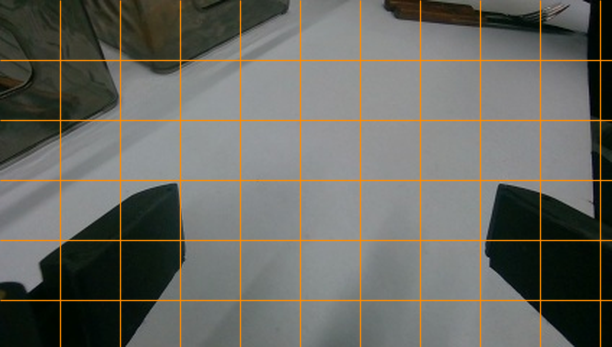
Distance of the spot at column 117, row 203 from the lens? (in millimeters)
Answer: 144
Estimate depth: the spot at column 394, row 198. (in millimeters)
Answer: 168
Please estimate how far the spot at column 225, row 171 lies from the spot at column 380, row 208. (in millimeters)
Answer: 83
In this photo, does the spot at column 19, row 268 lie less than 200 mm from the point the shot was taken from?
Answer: Yes
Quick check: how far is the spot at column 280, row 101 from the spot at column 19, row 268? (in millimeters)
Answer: 153
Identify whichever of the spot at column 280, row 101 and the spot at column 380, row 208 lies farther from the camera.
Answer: spot at column 280, row 101
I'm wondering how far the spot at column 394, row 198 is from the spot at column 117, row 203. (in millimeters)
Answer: 137
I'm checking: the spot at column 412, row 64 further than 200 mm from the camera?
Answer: Yes
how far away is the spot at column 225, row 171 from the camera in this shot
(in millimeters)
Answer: 164
